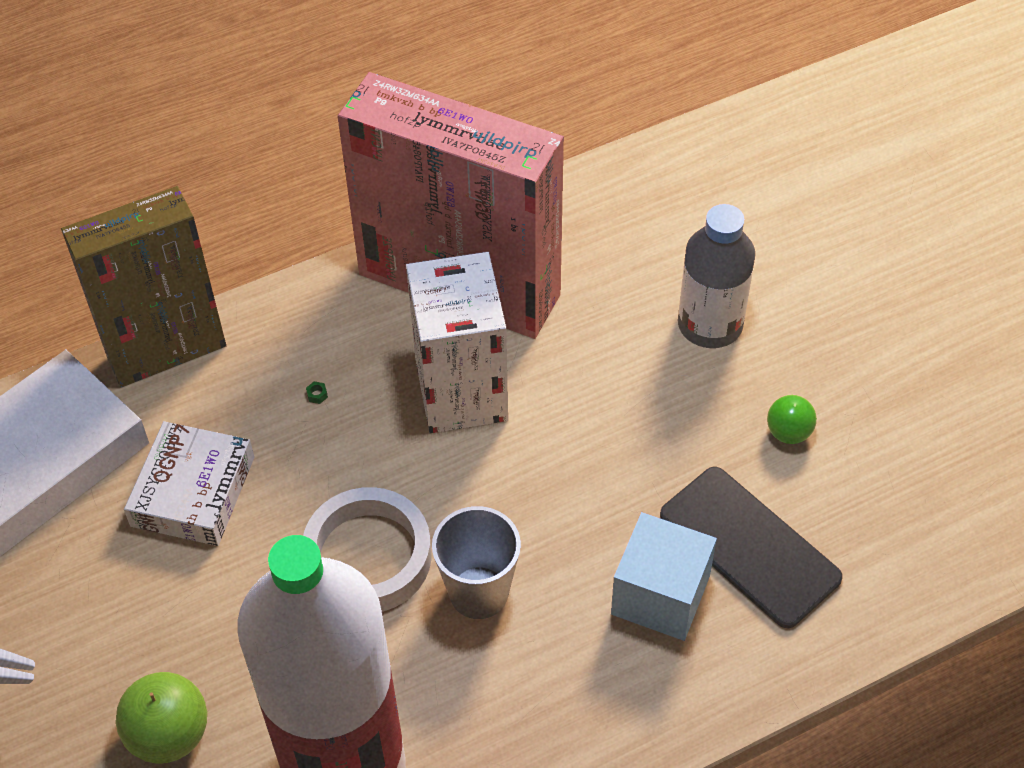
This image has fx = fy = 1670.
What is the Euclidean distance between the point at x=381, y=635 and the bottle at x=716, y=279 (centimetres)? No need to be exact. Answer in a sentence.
The vector from the point at x=381, y=635 to the bottle at x=716, y=279 has a length of 47 centimetres.

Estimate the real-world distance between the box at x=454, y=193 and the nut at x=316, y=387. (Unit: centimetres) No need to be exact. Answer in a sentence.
The Euclidean distance from the box at x=454, y=193 to the nut at x=316, y=387 measures 21 centimetres.

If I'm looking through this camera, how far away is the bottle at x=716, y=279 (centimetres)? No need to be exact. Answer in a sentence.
The distance from the camera to the bottle at x=716, y=279 is 134 centimetres.

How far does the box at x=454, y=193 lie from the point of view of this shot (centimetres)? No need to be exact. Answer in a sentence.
Relative to the camera, the box at x=454, y=193 sits at a depth of 132 centimetres.

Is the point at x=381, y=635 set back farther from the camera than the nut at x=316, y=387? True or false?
False.

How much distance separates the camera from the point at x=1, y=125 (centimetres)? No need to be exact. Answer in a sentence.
In this image, the depth of the point at x=1, y=125 is roughly 264 centimetres.

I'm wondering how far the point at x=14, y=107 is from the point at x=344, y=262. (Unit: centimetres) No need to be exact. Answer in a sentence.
Going straight from the point at x=344, y=262 to the point at x=14, y=107 covers 139 centimetres.

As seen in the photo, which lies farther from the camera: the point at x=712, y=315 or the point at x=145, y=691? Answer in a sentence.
In this photo, of the point at x=712, y=315 and the point at x=145, y=691, the more distant one is the point at x=712, y=315.

